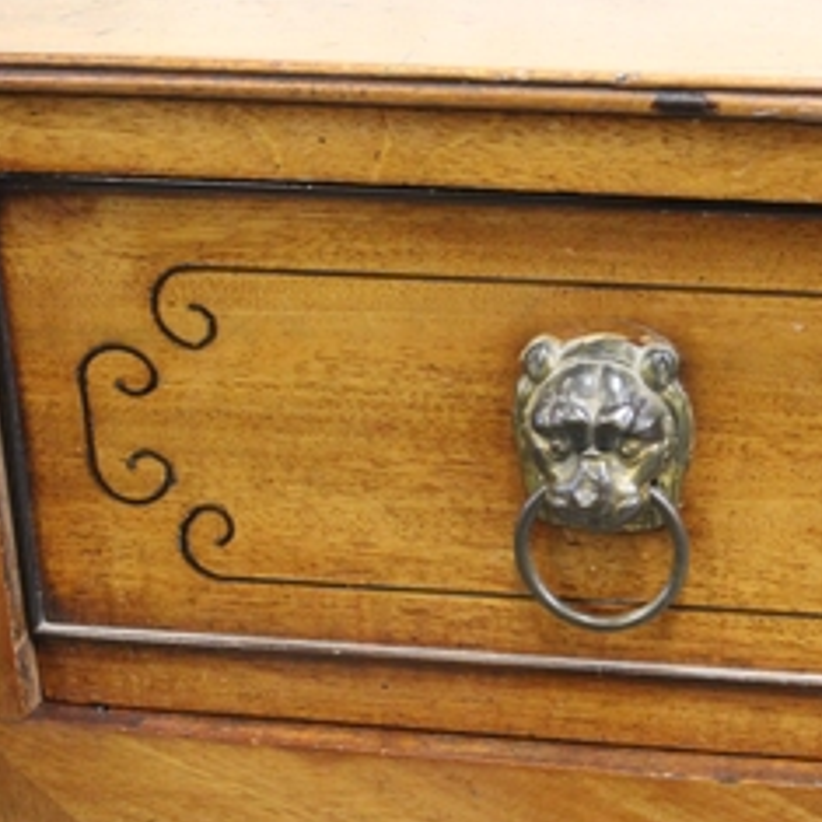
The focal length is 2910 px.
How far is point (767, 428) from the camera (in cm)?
71.3
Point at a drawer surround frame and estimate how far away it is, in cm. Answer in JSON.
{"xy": [683, 173], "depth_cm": 68.2}
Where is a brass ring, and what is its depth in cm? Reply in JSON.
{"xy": [606, 620], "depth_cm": 72.3}
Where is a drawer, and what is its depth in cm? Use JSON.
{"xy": [799, 494], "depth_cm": 71.8}
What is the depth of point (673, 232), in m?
0.694
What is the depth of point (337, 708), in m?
0.765
